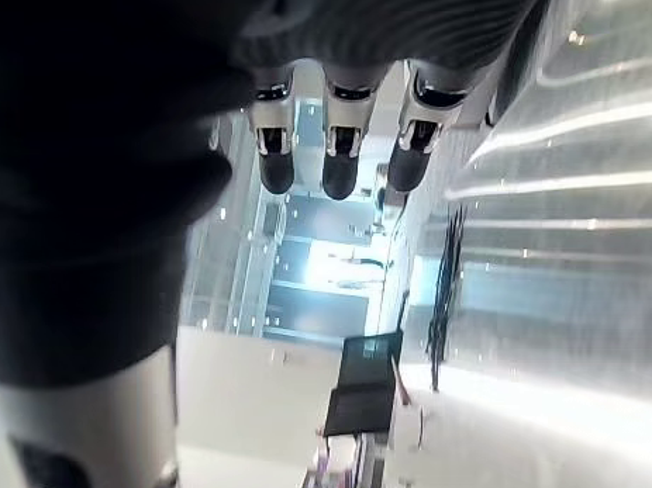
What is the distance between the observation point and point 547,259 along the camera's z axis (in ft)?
0.71

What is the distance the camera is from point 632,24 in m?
0.17

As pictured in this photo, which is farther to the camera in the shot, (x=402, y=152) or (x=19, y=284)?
(x=402, y=152)

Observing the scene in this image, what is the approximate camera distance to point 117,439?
2.46 inches

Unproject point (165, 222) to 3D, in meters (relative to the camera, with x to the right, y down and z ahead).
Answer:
(-0.021, -0.003, 0.054)

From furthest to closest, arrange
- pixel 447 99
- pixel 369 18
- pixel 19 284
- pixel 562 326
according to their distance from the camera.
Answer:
1. pixel 562 326
2. pixel 447 99
3. pixel 369 18
4. pixel 19 284

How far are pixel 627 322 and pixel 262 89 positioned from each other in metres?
0.14

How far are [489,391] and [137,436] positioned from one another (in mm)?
243

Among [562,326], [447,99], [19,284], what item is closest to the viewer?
[19,284]

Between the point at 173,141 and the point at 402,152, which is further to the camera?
the point at 402,152

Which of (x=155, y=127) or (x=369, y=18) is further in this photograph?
(x=369, y=18)

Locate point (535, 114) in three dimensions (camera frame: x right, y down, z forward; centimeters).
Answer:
(12.1, -7.5, 26.9)

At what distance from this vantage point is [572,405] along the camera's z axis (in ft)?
0.56

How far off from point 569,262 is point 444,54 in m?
0.13

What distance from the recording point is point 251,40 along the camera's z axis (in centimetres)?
8.1

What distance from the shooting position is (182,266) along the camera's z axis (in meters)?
0.06

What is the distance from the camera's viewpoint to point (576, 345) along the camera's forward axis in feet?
0.57

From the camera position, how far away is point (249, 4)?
55 millimetres

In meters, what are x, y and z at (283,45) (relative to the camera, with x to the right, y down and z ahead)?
(-0.009, -0.039, 0.086)

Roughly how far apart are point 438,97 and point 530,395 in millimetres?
151

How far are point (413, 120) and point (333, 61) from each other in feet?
0.21

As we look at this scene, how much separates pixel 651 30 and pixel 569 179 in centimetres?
6.3

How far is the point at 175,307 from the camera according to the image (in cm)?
6.4
